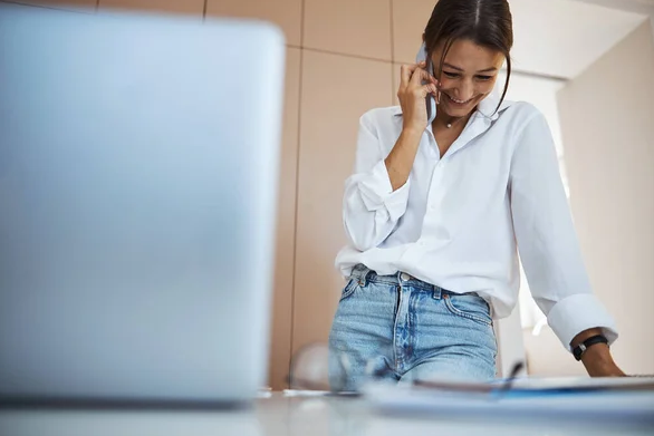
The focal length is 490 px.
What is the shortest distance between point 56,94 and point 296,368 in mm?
1291

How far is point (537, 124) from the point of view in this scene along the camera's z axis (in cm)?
88

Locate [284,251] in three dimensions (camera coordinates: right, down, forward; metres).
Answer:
(-0.14, 0.11, 1.57)

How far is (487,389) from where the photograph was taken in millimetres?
304

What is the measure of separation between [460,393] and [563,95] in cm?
258

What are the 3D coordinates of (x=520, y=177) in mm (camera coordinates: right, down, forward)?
(344, -71, 863)

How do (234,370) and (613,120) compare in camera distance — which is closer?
(234,370)

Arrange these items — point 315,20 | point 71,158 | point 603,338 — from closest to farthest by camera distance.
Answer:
point 71,158 → point 603,338 → point 315,20

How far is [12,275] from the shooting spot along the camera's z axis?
0.26 metres

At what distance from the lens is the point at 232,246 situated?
0.88 ft

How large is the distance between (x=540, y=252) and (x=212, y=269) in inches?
26.8

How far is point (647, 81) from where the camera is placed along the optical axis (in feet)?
7.54

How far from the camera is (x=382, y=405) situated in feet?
0.89

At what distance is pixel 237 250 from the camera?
0.88 feet

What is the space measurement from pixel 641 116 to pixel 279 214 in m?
1.88

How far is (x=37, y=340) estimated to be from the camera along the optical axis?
0.84ft

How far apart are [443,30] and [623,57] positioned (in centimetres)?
194

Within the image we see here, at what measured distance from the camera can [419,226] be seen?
88cm

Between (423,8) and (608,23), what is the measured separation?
1.01 m

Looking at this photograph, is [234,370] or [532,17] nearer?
[234,370]

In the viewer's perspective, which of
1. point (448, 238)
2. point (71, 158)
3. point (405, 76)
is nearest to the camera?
point (71, 158)

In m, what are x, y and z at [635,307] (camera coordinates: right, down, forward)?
(1.40, 0.41, 2.20)
